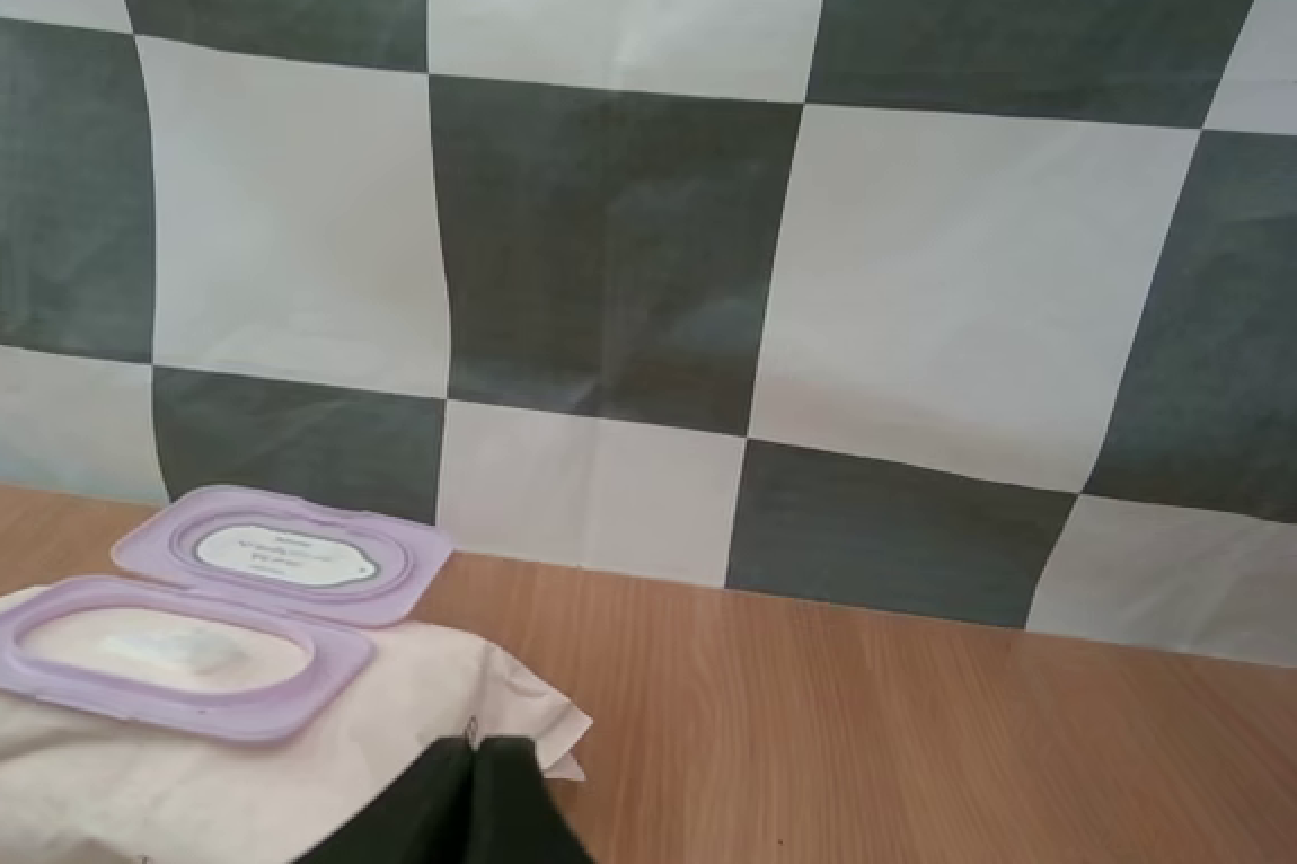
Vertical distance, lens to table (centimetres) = 23.0
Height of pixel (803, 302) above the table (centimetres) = 15.2
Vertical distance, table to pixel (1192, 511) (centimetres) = 8.2
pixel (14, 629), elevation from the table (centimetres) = 7.6
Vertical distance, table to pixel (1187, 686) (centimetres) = 0.0
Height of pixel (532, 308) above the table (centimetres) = 13.2
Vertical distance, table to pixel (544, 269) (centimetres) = 15.2
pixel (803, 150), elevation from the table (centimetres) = 21.5
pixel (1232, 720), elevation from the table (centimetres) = 0.0
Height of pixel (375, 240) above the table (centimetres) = 15.5
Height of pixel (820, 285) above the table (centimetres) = 16.1
